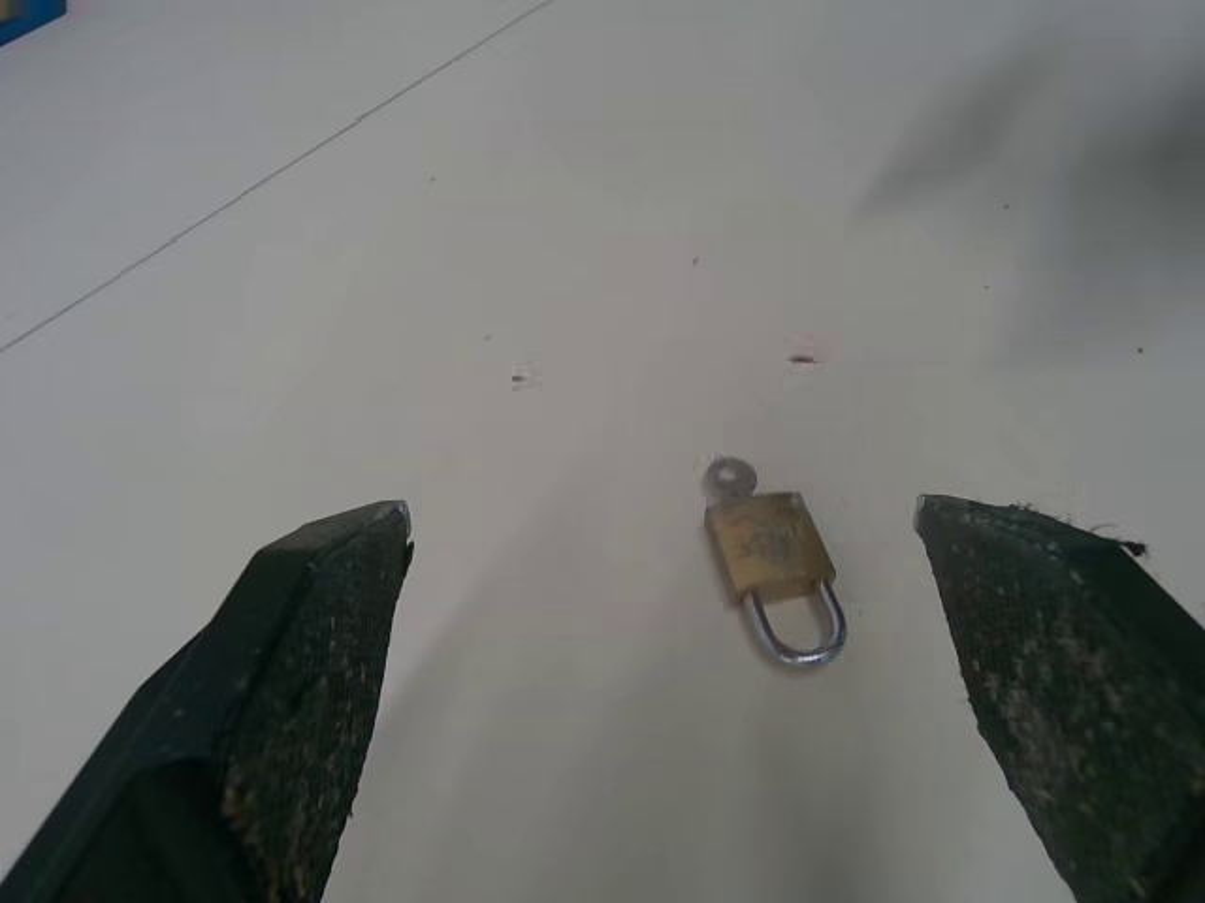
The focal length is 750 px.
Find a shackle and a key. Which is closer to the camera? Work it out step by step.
Shackle: at (803, 629), depth: about 16.1 cm
Key: at (727, 482), depth: about 18.8 cm
Comparison: 16.1 < 18.8
Answer: shackle
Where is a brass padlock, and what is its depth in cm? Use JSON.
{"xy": [772, 546], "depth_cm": 16.8}
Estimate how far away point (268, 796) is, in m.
0.061
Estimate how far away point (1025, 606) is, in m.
0.078
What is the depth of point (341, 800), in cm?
7.5
